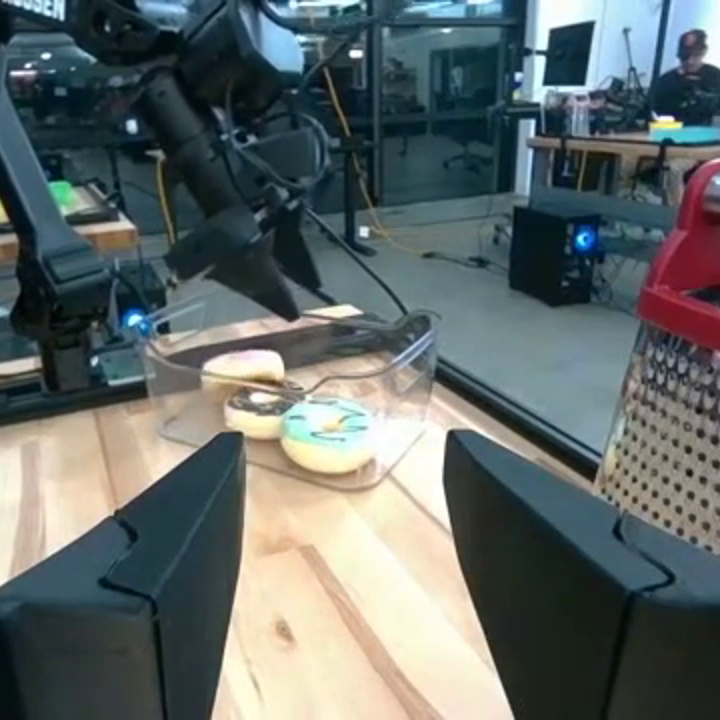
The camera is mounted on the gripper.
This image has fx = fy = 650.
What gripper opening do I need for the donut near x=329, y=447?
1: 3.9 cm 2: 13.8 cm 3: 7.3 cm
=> 3
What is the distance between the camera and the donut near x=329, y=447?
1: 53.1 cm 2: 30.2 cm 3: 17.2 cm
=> 1
